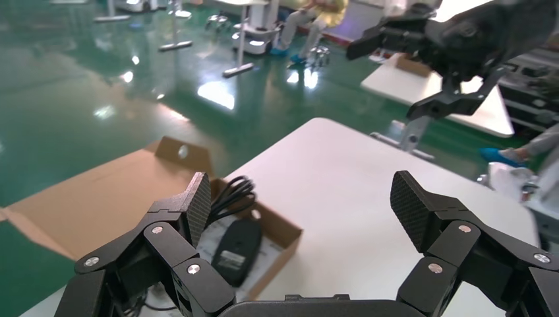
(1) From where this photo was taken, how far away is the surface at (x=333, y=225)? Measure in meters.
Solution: 0.528
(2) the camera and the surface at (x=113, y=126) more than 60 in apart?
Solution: yes
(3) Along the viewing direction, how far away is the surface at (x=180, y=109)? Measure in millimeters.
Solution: 2389
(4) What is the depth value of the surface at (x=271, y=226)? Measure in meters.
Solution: 0.462
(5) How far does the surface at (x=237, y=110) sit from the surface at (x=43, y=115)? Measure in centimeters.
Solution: 141.0
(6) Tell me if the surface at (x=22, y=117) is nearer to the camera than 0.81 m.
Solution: no
